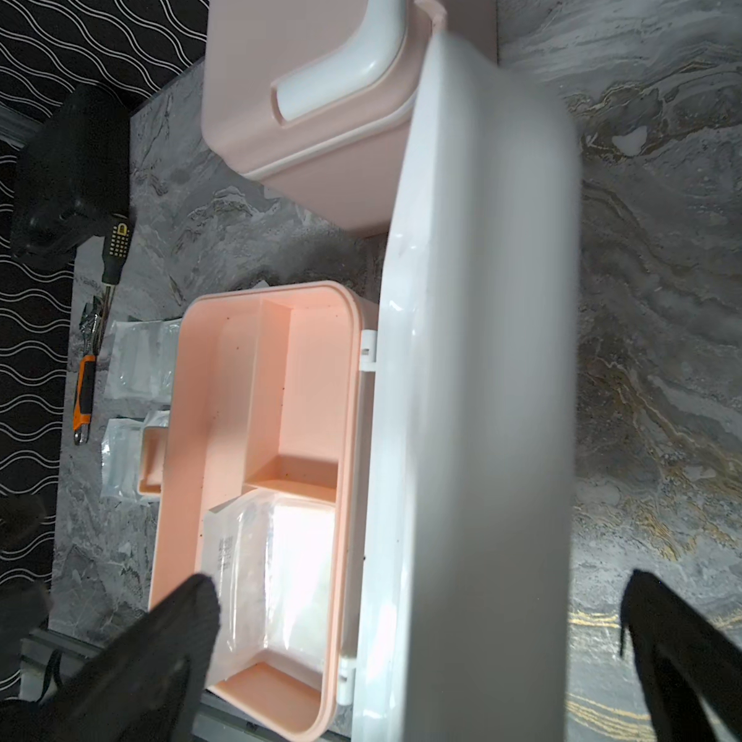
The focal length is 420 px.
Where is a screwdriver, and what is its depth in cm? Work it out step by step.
Pixel: (117, 240)
Opposite edges: (73, 436), (120, 215)
Size in the image = sqrt((120 - 73)^2 + (436 - 215)^2) = 226 px
Actual size ≈ 30.0 cm
Distance = focal length * actual size / size in the image = 420 * 30.0 / 226 = 55.8 cm
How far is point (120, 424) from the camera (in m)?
0.54
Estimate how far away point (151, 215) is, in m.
0.57
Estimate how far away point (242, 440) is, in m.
0.29
